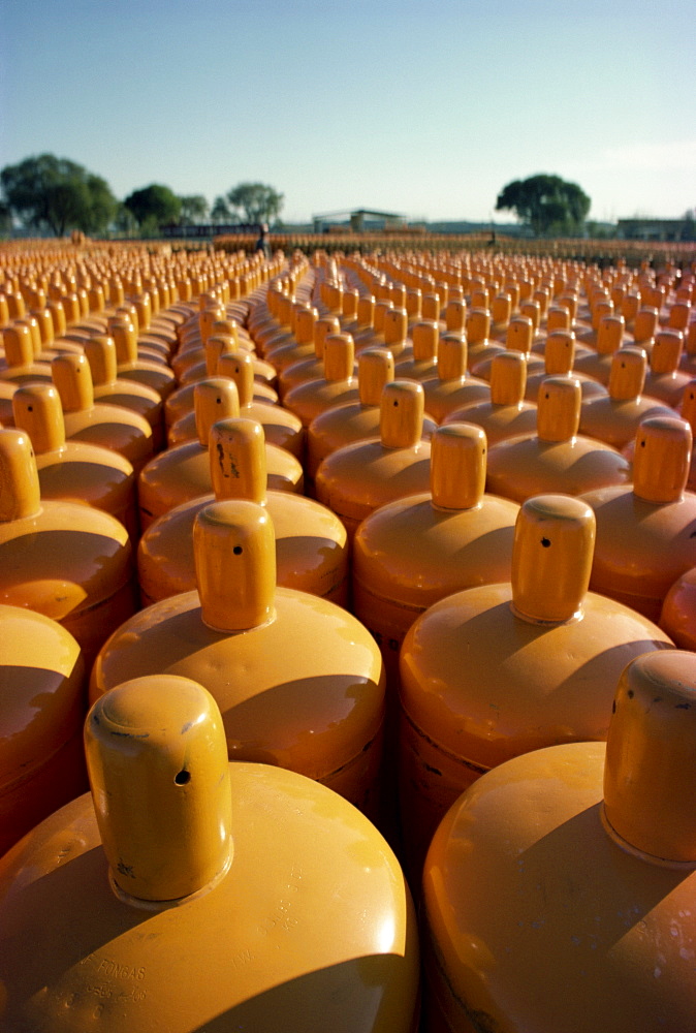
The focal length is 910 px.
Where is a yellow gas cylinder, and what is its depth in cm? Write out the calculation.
Pixel: (511, 665)
Edges: (403, 833), (592, 513)
Size in the image = √((592 − 403)² + (833 − 513)²) = 372 px
True size ≈ 38.9 cm
Distance = focal length × true size / size in the image = 910 × 38.9 / 372 = 95.2 cm
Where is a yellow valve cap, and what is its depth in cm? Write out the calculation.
Pixel: (161, 786)
Edges: (149, 677), (171, 900)
Size in the image = √((171 − 149)² + (900 − 677)²) = 224 px
True size ≈ 21.3 cm
Distance = focal length × true size / size in the image = 910 × 21.3 / 224 = 86.5 cm
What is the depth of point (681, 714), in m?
0.86
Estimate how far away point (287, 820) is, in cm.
88.9
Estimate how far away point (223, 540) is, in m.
0.94
